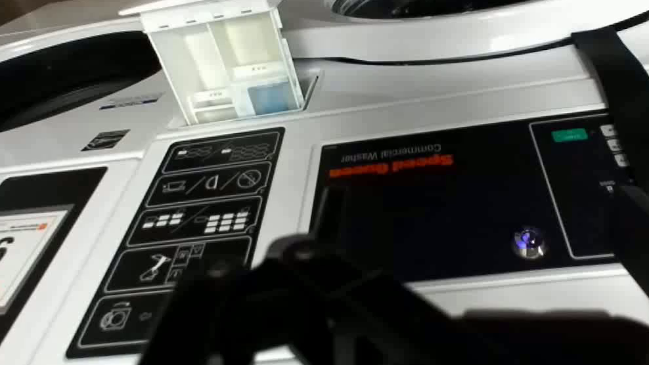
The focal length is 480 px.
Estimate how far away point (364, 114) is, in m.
0.417
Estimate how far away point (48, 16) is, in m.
1.032
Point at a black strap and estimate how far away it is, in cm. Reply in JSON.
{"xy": [626, 76], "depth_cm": 37.7}
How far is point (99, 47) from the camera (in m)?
0.632
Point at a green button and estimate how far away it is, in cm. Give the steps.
Position in the image: (569, 135)
Endpoints: (552, 137), (587, 133)
Apparent size = sqrt((587 - 552)^2 + (137 - 133)^2) = 35 px
Physical size ≈ 2.4 cm
Distance = focal length * physical size / apparent size = 480 * 2.4 / 35 = 32.9 cm
